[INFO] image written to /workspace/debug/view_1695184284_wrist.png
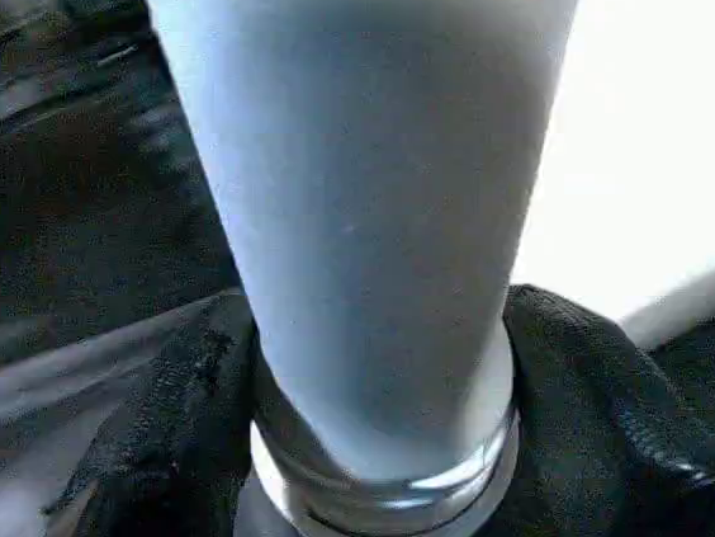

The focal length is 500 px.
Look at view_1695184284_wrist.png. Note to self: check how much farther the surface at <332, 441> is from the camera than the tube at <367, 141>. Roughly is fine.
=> 4 centimeters
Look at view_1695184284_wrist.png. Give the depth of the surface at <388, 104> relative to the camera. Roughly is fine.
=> 4 centimeters
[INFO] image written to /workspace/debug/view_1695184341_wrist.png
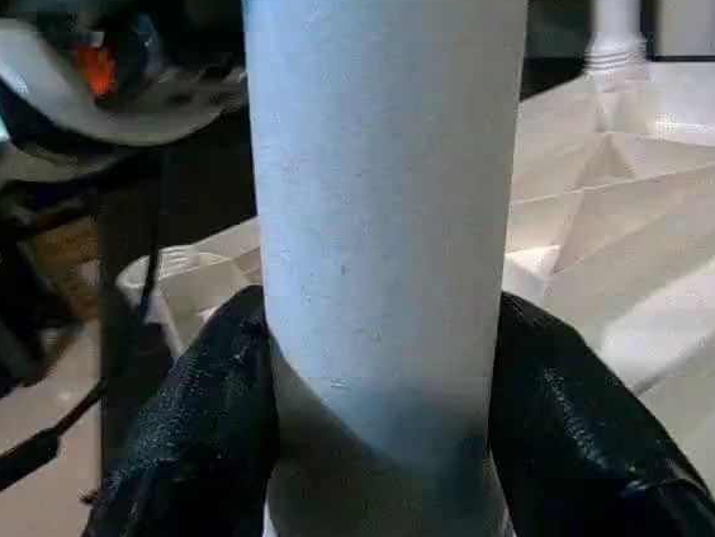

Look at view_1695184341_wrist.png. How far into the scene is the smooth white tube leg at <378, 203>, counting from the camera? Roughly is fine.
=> 7 centimeters
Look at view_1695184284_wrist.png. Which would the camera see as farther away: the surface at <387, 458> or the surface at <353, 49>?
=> the surface at <387, 458>
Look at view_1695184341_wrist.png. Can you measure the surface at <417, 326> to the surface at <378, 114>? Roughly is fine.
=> 3 centimeters
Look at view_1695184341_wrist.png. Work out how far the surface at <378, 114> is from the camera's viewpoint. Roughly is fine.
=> 6 centimeters
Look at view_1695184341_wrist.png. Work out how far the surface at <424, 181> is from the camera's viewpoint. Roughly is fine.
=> 7 centimeters
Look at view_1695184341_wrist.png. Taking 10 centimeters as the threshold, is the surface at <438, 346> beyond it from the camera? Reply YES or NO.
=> NO
